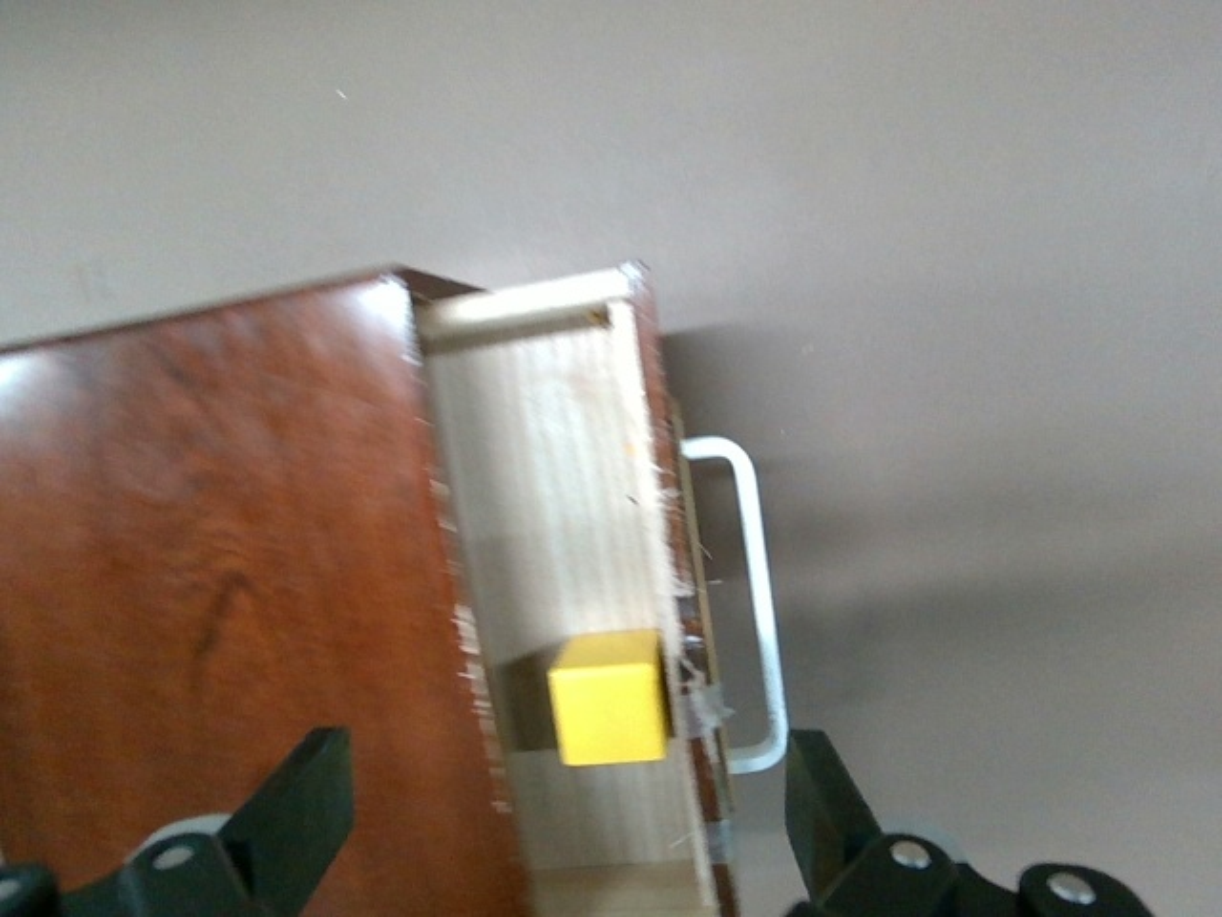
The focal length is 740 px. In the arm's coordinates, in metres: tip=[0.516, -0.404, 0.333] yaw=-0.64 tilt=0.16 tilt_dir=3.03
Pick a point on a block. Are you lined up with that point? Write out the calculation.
Block: pixel (604, 679)
Where the gripper would land: (651, 533)
Error right in the picture ~ -0.016 m
Error up in the picture ~ -0.053 m
Picture right, in the arm's axes = (cos(yaw), sin(yaw)) = (cos(-0.64), sin(-0.64)) = (0.802, -0.597)
Picture up, in the arm's axes = (-sin(yaw), cos(yaw)) = (0.597, 0.802)
Move = error right * picture right + error up * picture up = -0.016 * (0.802, -0.597) + (-0.053) * (0.597, 0.802) = (-0.044, -0.033) m
Target = tip + move = (0.516, -0.404) + (-0.044, -0.033) = (0.472, -0.437) m
Length of the move = sqrt((-0.044)**2 + (-0.033)**2) = 0.055 m
Lined up (within 0.02 m)? 0.055 >= 0.02, so no
